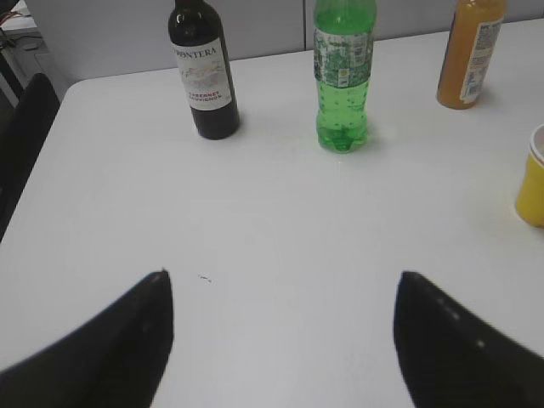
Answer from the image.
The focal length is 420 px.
tip-to-sprite bottle at (344, 23) offset ... right by 6.3 centimeters, up by 8.3 centimeters and forward by 33.7 centimeters
the paper cup at (529, 204) camera distance ... 41.6 centimeters
the paper cup at (529, 204) left or right of hand ... right
